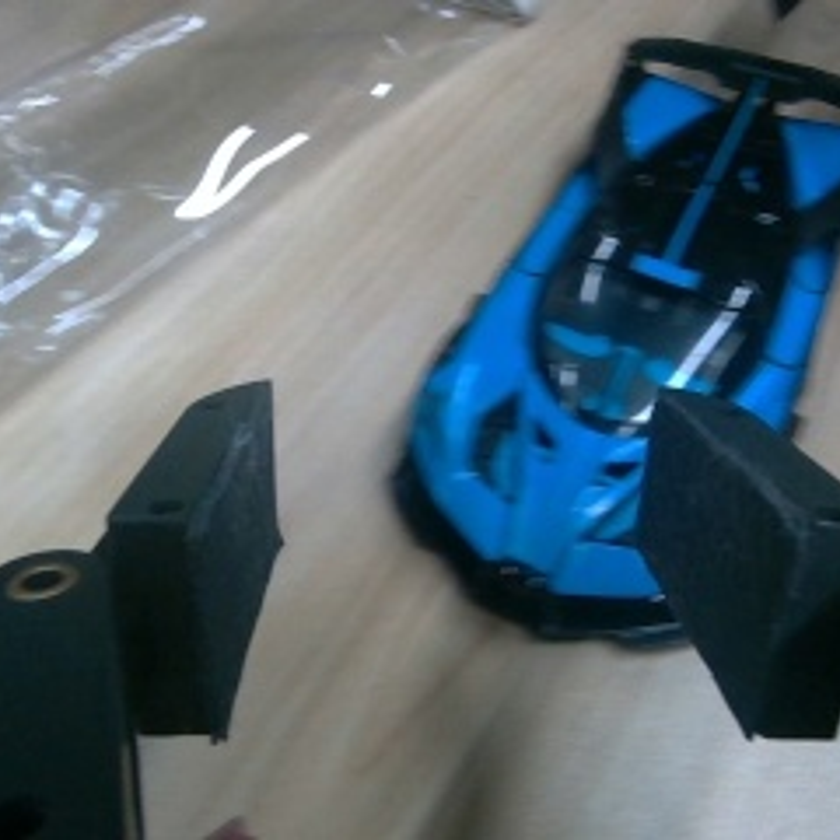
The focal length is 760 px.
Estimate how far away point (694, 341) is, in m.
0.147
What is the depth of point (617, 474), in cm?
13.4
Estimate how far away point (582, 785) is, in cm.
12.6
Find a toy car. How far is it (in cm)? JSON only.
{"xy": [663, 288], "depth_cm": 15.3}
